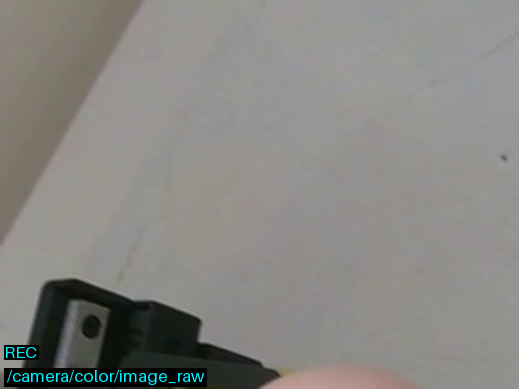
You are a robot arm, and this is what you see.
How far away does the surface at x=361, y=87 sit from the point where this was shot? 42.8 cm
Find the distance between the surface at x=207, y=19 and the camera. 58.9 cm
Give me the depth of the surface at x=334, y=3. 48.3 cm
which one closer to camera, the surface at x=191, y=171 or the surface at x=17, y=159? The surface at x=191, y=171
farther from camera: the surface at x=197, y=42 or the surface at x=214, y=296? The surface at x=197, y=42
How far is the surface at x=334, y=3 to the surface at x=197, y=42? 13.6 cm
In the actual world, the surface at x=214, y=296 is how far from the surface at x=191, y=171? 10.9 cm
